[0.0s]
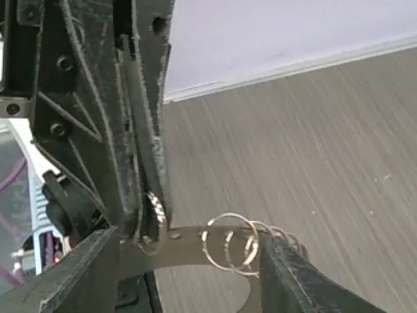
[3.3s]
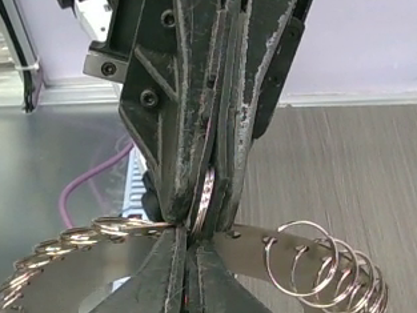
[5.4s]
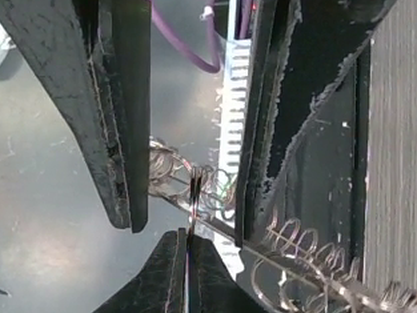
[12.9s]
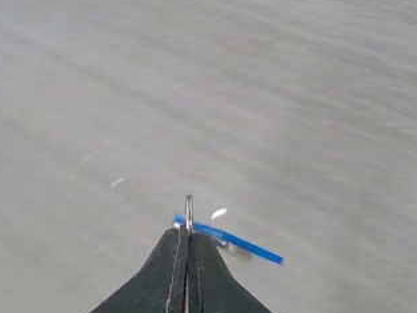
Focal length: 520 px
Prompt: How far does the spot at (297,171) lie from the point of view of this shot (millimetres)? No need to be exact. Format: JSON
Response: {"estimate_mm": 311}

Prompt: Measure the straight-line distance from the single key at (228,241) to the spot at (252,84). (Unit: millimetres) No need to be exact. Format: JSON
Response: {"estimate_mm": 102}

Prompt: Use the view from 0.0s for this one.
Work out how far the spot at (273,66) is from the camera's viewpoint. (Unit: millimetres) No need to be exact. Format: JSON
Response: {"estimate_mm": 946}

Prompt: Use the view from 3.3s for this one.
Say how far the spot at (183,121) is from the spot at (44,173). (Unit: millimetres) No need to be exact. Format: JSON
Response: {"estimate_mm": 620}

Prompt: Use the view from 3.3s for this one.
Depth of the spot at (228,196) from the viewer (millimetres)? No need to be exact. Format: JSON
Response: {"estimate_mm": 138}

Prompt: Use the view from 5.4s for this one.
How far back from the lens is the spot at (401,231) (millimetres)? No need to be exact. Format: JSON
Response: {"estimate_mm": 456}

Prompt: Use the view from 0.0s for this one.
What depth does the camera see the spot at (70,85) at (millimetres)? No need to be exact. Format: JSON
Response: {"estimate_mm": 221}

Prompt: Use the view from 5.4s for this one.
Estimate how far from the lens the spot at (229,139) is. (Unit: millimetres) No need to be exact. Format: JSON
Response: {"estimate_mm": 521}

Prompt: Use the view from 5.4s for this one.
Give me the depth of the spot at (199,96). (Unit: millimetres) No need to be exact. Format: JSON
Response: {"estimate_mm": 541}

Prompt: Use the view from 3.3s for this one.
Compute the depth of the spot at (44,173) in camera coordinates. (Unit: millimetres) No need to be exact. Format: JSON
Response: {"estimate_mm": 719}

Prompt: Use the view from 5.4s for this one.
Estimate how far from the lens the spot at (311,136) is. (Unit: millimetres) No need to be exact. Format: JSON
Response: {"estimate_mm": 495}

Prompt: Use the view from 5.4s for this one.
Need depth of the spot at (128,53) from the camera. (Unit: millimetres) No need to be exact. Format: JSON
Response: {"estimate_mm": 107}

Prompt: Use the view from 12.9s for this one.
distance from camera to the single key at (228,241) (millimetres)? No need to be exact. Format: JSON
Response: {"estimate_mm": 316}

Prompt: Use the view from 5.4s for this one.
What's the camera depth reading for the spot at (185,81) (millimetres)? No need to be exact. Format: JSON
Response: {"estimate_mm": 549}

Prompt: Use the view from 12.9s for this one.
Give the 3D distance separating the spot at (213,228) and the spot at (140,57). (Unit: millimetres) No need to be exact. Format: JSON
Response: {"estimate_mm": 141}

